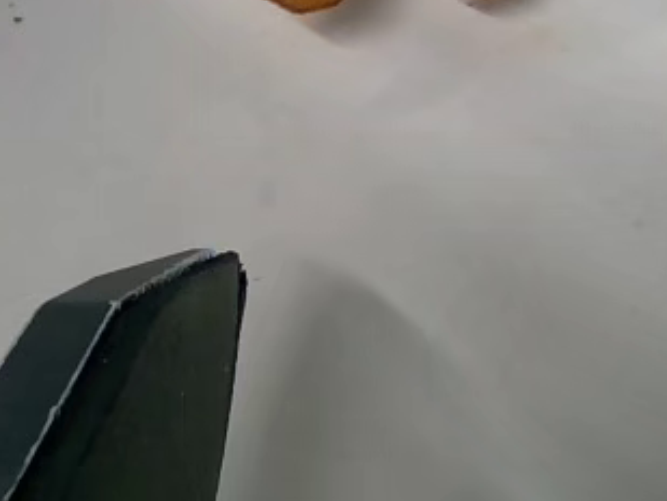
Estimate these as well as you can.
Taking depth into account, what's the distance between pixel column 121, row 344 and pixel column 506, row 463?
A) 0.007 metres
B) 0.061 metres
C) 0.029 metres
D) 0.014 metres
B
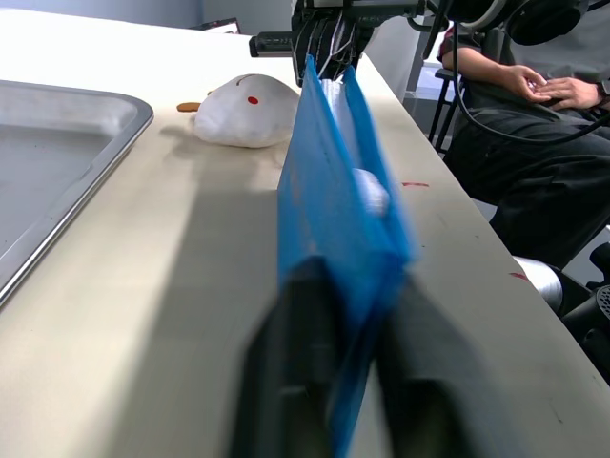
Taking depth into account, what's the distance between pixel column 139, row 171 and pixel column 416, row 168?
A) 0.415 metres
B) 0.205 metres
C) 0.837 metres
B
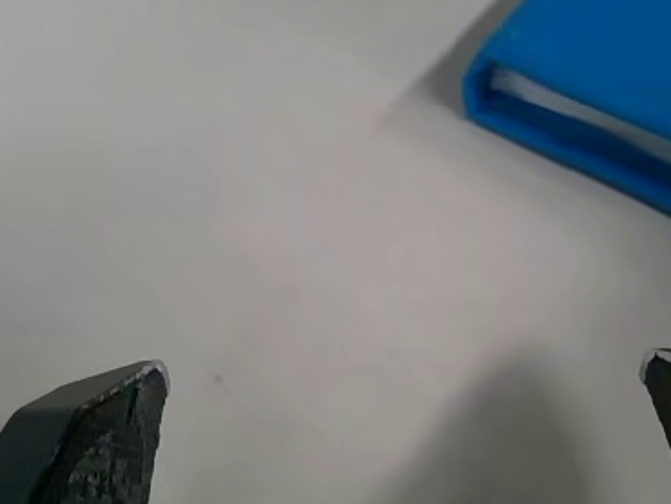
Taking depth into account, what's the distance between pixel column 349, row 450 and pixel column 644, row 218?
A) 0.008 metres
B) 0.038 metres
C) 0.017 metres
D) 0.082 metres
D
